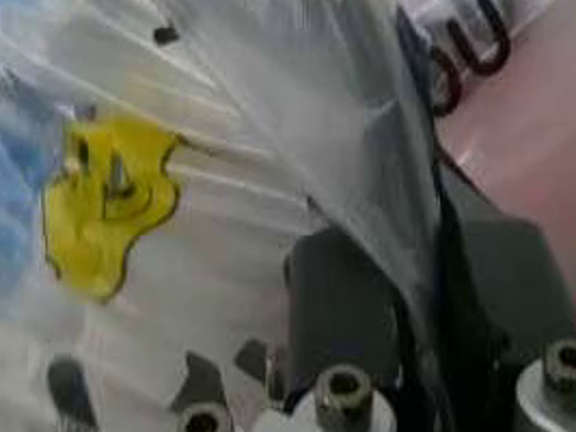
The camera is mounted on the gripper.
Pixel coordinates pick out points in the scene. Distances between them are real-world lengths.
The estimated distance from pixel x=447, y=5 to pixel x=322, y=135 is 23.7 centimeters.
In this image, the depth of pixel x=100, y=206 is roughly 16.9 centimeters.
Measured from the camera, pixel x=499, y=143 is 34.7 centimeters away.
